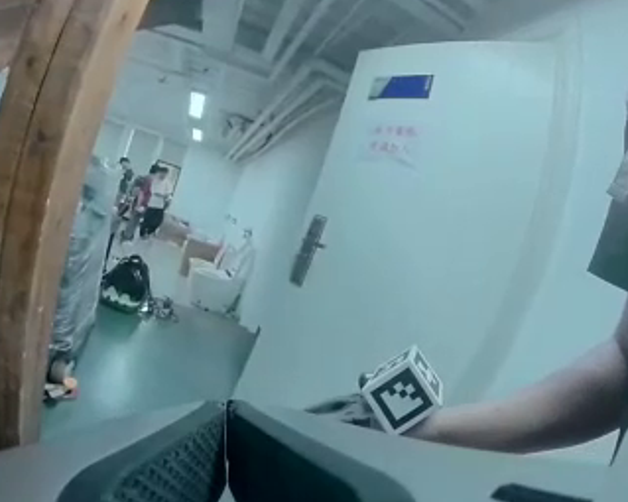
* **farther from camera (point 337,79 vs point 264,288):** point 264,288
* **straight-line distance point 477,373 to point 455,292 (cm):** 27
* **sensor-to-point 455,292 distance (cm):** 102
